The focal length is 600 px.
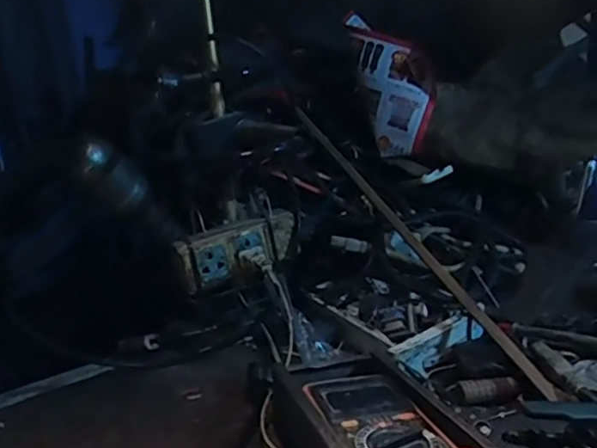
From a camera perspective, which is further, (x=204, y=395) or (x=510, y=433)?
(x=204, y=395)

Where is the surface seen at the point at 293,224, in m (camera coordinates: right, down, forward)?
(-0.005, 0.000, 0.638)

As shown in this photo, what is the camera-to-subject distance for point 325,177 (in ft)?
2.630

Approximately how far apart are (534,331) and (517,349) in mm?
68

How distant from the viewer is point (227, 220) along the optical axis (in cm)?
64.1

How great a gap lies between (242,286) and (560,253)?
36.9 cm

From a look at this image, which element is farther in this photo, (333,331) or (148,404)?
(333,331)

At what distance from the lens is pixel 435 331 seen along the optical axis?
23.15 inches

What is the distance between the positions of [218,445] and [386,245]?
288 millimetres

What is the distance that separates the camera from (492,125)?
760 millimetres

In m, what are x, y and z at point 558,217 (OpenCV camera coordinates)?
(0.309, -0.007, 0.718)

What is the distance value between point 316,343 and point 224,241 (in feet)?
0.451

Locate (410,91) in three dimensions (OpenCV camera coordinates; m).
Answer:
(0.146, -0.173, 0.791)

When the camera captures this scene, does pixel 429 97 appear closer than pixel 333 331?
No

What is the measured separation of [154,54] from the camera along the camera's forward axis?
203.7 centimetres

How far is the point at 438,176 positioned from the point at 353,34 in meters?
0.231

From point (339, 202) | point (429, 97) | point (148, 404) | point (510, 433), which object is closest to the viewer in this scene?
point (510, 433)

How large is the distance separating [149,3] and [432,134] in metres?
1.480

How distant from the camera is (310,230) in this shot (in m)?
0.702

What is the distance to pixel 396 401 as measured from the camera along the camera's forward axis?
1.559ft

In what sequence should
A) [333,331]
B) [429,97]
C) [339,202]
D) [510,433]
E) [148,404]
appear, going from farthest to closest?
[429,97] → [339,202] → [333,331] → [148,404] → [510,433]

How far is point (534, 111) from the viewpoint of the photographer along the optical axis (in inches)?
29.17

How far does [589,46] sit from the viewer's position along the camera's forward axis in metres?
0.799
